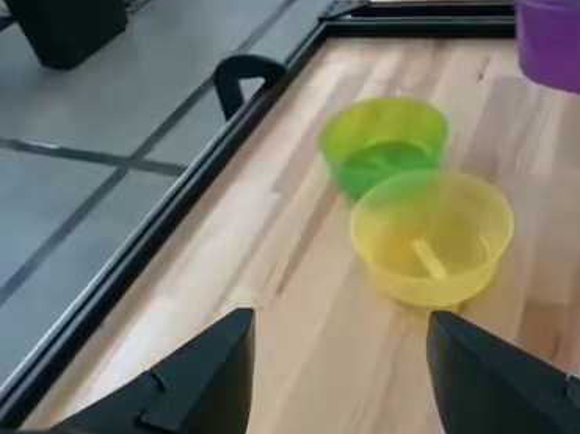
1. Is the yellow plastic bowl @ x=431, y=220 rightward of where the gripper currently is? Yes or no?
Yes.
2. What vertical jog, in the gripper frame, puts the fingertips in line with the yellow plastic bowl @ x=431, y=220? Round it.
Go 7 cm down.
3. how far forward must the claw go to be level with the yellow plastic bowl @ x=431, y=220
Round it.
Still 31 cm.
